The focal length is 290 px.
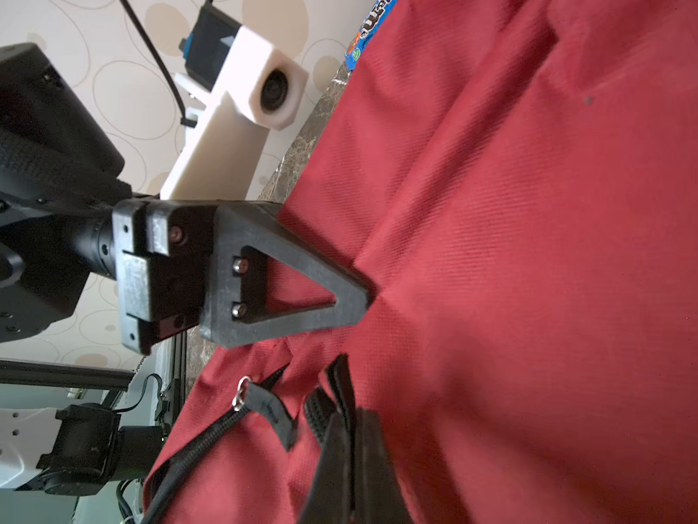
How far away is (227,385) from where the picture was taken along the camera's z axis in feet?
0.559

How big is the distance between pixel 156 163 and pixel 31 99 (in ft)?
1.452

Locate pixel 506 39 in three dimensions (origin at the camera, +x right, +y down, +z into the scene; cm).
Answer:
(5.0, -6.5, 9.1)

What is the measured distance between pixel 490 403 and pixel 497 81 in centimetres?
9.2

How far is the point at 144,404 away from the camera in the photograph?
614mm

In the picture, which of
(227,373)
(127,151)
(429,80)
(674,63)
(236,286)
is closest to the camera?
(674,63)

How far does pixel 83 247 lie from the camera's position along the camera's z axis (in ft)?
0.559

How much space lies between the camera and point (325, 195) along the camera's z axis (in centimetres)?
14.5

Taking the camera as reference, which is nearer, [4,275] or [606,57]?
[606,57]

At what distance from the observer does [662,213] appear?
6.5 centimetres

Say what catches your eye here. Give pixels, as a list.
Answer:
- silver ring (239,396)

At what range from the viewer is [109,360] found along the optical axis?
27.63 inches

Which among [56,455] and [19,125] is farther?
[56,455]

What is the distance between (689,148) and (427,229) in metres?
0.069

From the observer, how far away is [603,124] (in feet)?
0.249

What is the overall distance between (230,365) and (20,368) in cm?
76.8

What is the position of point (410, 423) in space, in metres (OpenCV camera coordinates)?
(0.021, 0.051, 0.099)

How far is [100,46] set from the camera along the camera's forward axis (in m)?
0.415
